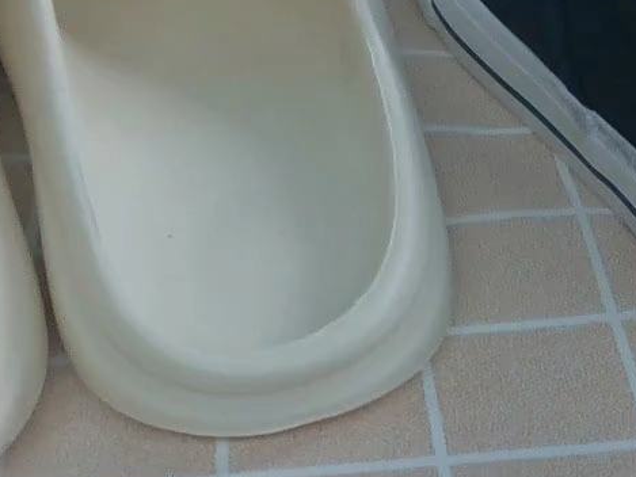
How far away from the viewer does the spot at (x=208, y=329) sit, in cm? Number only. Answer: 33.2
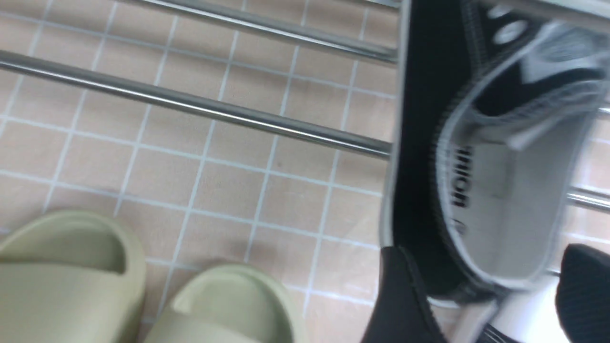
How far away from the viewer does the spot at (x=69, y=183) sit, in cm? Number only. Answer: 31.1
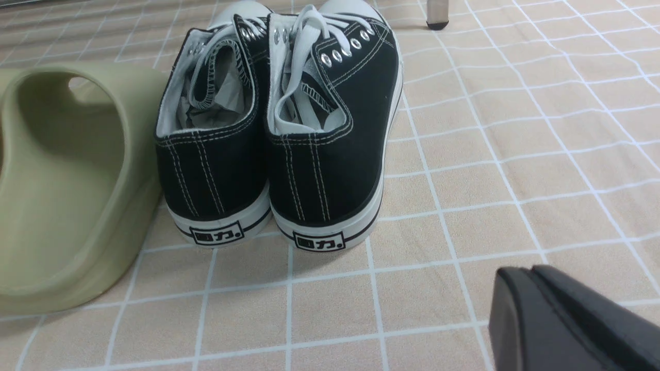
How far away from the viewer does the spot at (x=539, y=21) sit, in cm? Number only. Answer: 45.8
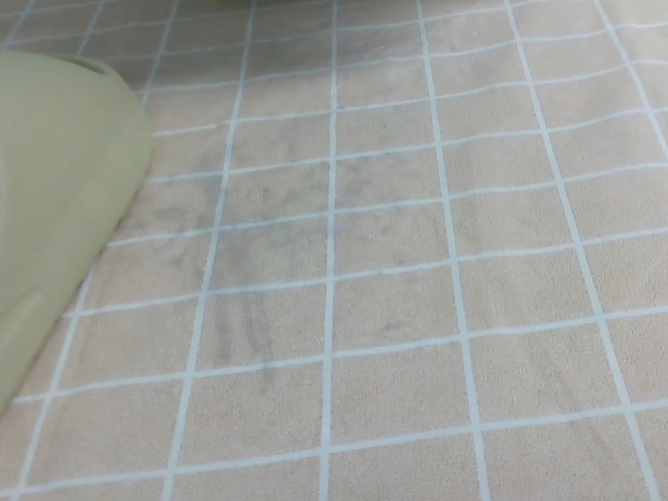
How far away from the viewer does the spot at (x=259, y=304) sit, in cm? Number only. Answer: 32.8
